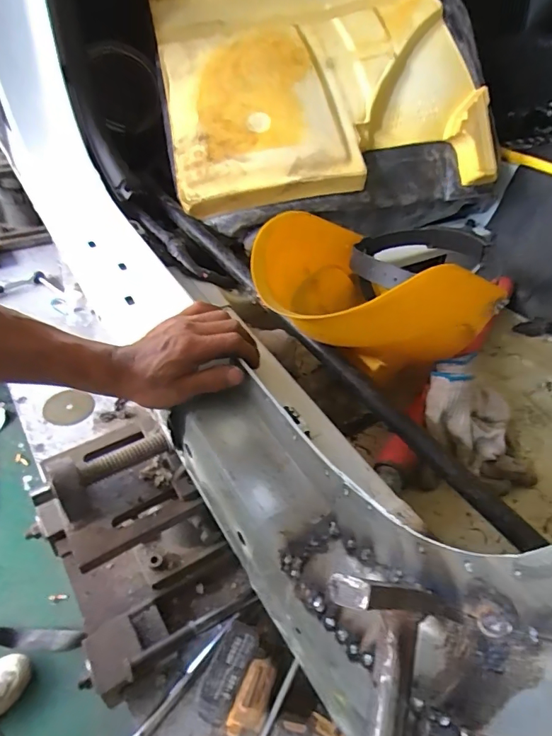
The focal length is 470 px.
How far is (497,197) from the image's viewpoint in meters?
0.915

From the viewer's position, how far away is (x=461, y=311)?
53.2 cm

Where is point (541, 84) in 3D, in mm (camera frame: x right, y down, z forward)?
(537, -573, 954)

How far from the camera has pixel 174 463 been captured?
0.644 metres

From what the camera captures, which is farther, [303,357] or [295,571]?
[303,357]

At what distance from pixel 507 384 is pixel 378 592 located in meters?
0.530

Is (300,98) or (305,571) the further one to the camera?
(300,98)

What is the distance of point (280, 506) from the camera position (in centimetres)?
39.7

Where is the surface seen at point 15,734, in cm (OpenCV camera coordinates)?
(-57.9, 81.5, 104.8)

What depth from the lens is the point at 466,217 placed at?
93.0 cm

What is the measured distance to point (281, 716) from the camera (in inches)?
24.45

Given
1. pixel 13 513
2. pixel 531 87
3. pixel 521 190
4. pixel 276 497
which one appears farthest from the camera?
pixel 13 513

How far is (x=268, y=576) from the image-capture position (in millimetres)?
412

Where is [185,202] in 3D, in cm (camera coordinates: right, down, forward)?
(-13.9, -25.3, 72.0)

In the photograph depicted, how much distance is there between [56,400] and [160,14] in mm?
808

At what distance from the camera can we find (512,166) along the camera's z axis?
0.872 metres

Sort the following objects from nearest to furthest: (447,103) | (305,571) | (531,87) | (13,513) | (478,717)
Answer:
(478,717) < (305,571) < (447,103) < (531,87) < (13,513)

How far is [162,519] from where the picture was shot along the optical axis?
1.972 ft

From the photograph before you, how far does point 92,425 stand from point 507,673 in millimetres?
928

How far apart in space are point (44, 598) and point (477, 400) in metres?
1.230

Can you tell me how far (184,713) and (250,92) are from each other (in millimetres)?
933

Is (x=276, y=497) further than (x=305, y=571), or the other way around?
(x=276, y=497)

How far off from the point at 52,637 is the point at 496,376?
1.202 metres
